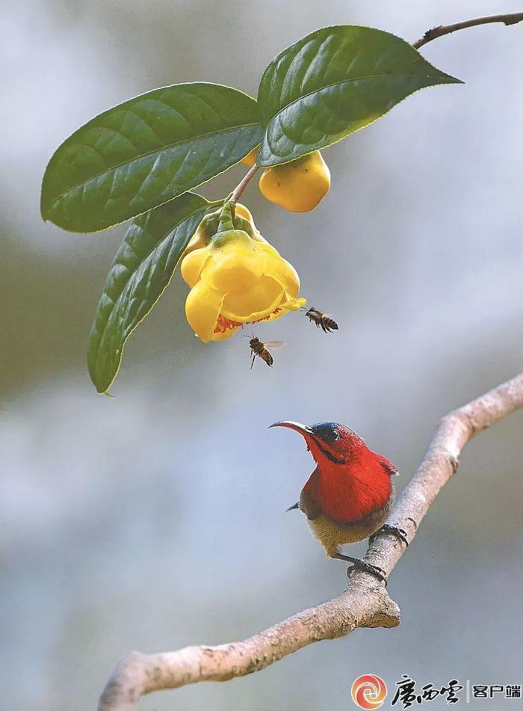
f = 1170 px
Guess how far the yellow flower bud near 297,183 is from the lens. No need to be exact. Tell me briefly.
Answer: Looks like 46 cm.
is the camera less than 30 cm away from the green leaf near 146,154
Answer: no
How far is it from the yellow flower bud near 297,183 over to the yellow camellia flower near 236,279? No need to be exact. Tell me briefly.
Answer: approx 5 cm
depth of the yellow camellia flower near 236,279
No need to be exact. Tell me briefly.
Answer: Roughly 43 cm.
